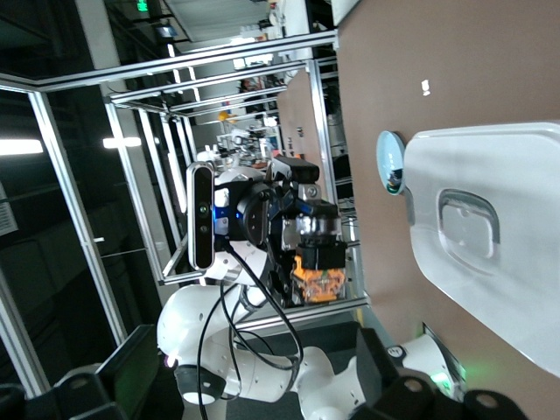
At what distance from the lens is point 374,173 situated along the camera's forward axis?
1.162 meters

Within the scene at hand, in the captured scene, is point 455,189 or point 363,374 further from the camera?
point 455,189

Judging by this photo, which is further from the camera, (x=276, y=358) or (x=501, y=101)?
(x=276, y=358)

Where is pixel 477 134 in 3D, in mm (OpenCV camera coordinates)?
(201, -79, 346)

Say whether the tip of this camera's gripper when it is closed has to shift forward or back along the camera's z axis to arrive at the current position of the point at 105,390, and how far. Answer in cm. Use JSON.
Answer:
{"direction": "back", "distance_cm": 5.7}

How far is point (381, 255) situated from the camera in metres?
1.273

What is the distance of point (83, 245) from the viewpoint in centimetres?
143.4

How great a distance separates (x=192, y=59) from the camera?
130.7cm

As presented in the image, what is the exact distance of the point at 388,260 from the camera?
1.191 meters

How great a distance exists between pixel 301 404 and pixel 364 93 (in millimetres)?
927

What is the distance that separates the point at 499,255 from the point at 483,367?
0.498m

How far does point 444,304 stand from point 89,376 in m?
0.886

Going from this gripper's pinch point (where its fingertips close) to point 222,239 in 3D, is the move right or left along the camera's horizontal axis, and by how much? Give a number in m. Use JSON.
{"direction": "left", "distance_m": 0.052}

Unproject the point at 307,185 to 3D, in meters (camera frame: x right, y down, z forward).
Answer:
(0.027, -0.027, 0.358)

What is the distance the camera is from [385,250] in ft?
3.983

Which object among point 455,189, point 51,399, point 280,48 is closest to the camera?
point 51,399

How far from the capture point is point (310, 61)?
76.89 inches

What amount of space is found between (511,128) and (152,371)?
1.082ft

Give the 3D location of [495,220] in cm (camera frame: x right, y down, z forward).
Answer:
(22.4, 0.9, 35.2)

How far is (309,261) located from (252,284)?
0.111m

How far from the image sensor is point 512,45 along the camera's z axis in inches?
18.94

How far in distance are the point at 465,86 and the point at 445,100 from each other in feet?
0.225

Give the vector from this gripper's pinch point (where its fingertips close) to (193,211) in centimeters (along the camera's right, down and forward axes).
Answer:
(-7.7, -6.0, 17.3)

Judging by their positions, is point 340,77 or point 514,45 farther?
point 340,77

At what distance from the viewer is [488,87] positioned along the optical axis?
542 millimetres

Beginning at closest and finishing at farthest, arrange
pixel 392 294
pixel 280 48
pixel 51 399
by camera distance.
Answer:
1. pixel 51 399
2. pixel 392 294
3. pixel 280 48

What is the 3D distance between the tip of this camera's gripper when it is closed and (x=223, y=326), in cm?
52.4
